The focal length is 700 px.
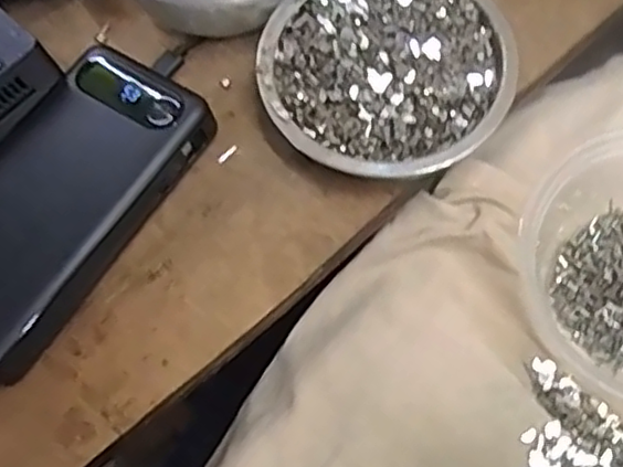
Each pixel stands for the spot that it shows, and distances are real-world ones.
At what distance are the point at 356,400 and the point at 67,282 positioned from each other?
5.51 inches

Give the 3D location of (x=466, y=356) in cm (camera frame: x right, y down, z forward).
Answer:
(7.6, 6.0, 33.4)

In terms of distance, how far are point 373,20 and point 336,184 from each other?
85mm

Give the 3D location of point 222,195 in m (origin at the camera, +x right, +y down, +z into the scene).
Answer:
(-0.042, -0.018, 0.357)

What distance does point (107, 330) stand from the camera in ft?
1.113

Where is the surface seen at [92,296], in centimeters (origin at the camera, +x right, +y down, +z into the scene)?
(-9.9, 3.0, 34.6)

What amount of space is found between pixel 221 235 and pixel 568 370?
0.182 meters

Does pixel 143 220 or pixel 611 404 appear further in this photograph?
pixel 143 220

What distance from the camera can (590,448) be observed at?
30.7 cm

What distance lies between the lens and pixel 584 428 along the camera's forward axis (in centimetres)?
31.3

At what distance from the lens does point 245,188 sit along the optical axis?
0.359 meters

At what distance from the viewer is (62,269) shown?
33.0 centimetres

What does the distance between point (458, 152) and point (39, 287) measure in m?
0.195

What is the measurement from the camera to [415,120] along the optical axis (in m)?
0.340

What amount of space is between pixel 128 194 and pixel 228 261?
53 millimetres

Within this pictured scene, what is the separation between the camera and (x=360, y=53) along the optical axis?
13.82 inches

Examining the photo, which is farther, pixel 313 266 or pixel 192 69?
pixel 192 69

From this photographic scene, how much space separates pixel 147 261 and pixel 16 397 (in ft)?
0.268

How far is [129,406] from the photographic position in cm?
32.4

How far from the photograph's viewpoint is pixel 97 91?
362mm

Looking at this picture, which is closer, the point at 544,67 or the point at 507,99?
the point at 507,99
